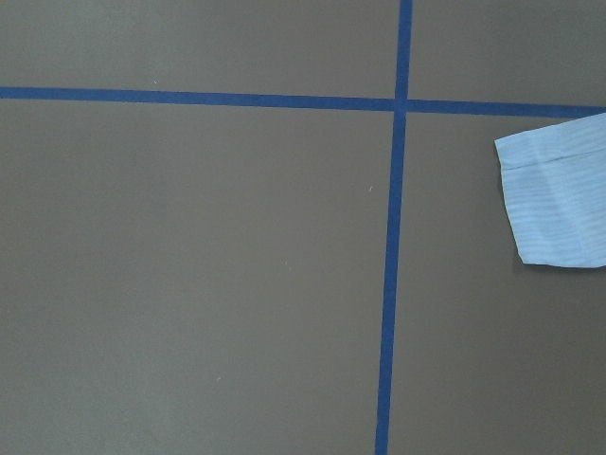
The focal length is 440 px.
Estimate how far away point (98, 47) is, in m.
0.365
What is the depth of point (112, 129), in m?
0.364
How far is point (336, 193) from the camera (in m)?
0.350
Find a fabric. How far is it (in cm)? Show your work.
Position in the image: (552, 165)
Edges: (550, 126), (550, 264)
Size in pixels = 264 − 126 = 138 px
Real size ≈ 10.6 cm
Distance = focal length × real size ÷ size in pixels = 440 × 10.6 ÷ 138 = 33.8 cm
